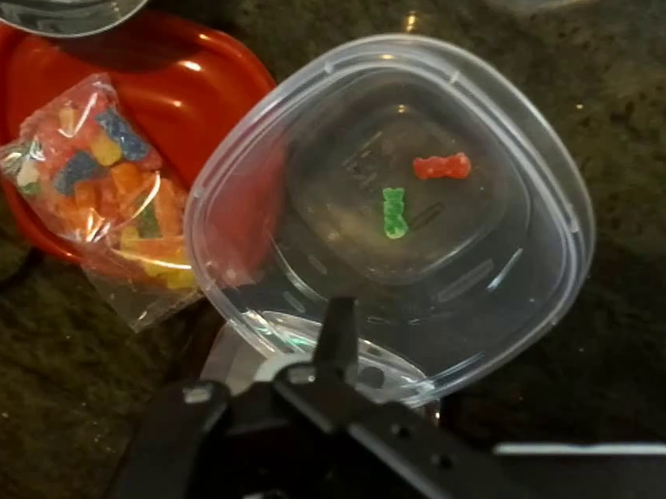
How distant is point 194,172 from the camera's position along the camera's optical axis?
334 millimetres

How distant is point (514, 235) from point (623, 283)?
88mm

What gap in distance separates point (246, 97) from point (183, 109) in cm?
3.6

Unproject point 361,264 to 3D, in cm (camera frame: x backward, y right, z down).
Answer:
(-34.7, 1.8, 0.9)

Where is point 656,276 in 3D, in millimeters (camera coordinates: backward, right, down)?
(-326, 191, 16)

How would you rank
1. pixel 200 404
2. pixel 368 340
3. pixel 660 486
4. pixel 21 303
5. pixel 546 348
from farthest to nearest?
1. pixel 21 303
2. pixel 546 348
3. pixel 368 340
4. pixel 200 404
5. pixel 660 486

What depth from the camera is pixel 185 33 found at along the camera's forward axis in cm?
29.8

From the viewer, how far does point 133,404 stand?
1.469ft

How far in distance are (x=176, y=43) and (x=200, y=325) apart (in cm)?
18.2

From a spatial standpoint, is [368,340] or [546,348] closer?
[368,340]

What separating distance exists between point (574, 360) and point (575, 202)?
17.6 centimetres

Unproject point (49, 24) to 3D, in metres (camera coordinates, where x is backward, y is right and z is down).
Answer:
(-0.264, -0.119, -0.096)

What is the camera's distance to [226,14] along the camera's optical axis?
0.992ft

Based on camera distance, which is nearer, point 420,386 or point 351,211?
point 420,386

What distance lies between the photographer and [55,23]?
0.264m

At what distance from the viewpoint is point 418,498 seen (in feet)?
0.256

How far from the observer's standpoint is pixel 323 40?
0.299 m

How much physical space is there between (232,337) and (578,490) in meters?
0.329

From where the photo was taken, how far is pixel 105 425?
464mm

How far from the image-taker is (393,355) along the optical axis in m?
0.318

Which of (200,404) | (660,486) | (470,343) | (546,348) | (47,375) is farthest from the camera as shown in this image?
(47,375)

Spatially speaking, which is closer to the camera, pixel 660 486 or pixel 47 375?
pixel 660 486

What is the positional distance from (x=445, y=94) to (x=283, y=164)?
0.422 feet
